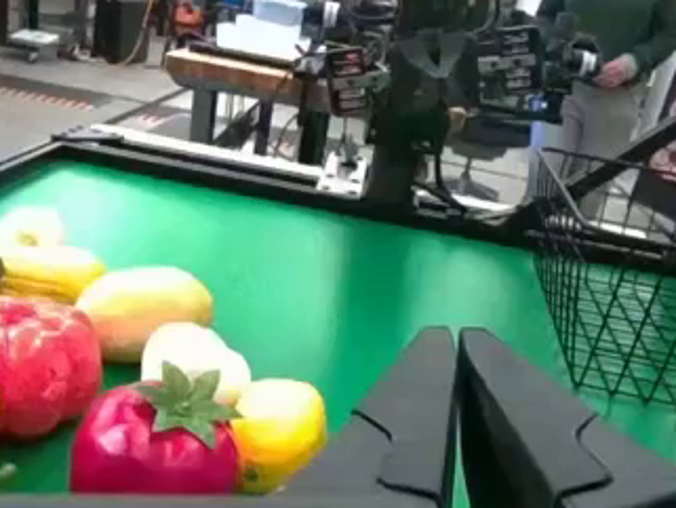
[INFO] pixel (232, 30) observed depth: 2148 mm
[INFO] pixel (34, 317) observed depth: 358 mm
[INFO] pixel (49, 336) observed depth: 353 mm
